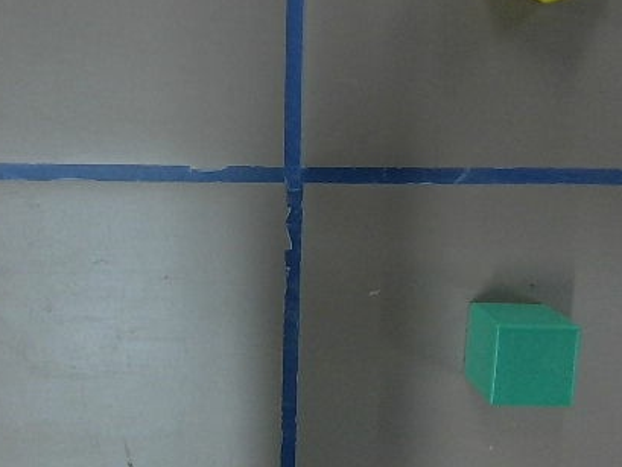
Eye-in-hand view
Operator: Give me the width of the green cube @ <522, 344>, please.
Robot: roughly 0.064 meters
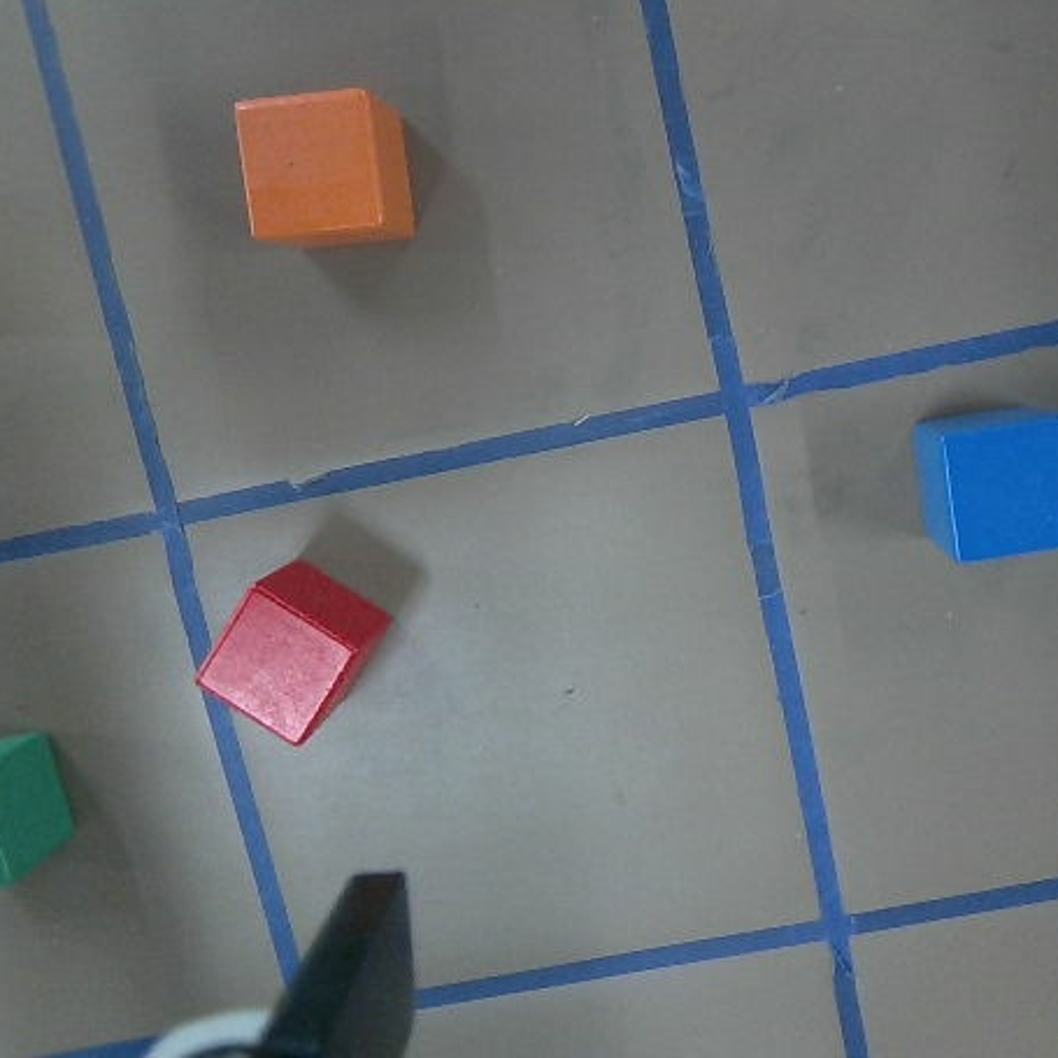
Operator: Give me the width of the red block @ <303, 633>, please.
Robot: roughly 0.052 meters
